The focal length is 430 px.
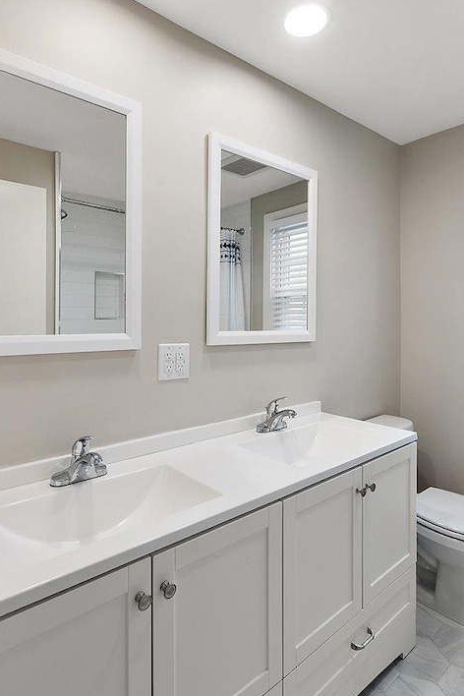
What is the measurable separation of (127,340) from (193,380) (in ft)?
1.05

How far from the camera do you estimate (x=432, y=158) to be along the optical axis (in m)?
2.51

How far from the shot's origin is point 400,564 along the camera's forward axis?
1.72 m

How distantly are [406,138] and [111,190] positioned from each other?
1.99 meters

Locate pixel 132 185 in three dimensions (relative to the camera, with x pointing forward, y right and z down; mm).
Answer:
(1388, -327, -534)

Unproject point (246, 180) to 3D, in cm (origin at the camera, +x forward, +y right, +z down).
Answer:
(175, 6, -69)

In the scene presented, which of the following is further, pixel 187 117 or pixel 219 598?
pixel 187 117

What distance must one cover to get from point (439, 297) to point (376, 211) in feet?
2.04

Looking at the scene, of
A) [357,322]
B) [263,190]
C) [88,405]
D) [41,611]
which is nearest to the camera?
[41,611]

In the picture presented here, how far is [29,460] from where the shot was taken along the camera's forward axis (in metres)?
1.23

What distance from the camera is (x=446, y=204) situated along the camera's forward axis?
245 centimetres

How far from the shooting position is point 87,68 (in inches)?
50.7

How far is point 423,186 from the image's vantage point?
2551mm

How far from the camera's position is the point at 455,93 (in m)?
2.03

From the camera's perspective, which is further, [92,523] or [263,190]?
[263,190]

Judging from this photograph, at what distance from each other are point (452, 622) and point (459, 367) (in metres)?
1.25

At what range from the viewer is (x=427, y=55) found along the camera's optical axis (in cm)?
172

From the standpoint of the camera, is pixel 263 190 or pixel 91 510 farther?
pixel 263 190

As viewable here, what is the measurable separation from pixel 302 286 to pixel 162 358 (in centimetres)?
82

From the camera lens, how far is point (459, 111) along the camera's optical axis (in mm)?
2217

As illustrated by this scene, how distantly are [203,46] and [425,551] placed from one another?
8.02 ft

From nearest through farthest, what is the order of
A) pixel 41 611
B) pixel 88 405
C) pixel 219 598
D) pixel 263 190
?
pixel 41 611 < pixel 219 598 < pixel 88 405 < pixel 263 190

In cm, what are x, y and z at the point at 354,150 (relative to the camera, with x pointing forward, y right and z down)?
(229, 66, -107)
